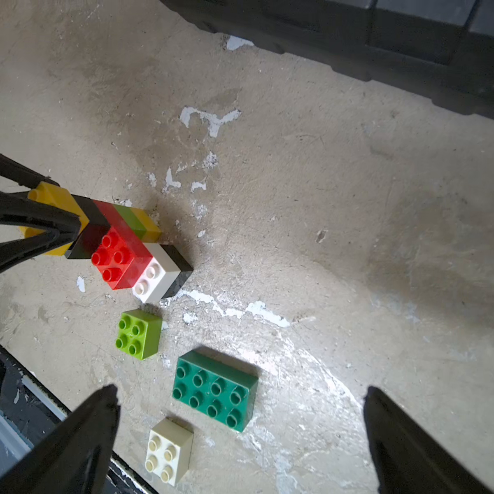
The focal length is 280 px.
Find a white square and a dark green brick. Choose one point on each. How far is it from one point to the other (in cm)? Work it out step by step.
White square: pixel (169, 446), depth ≈ 22.6 cm
Dark green brick: pixel (213, 388), depth ≈ 20.7 cm
Offset in the image plane ≈ 6.5 cm
Depth offset = 22.6 − 20.7 = 1.9 cm
Total distance = √(offset in the image plane² + depth offset²) = √(6.5² + 1.9²) = 6.8 cm
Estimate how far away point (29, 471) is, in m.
0.062
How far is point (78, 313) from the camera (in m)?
0.303
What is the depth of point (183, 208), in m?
0.250
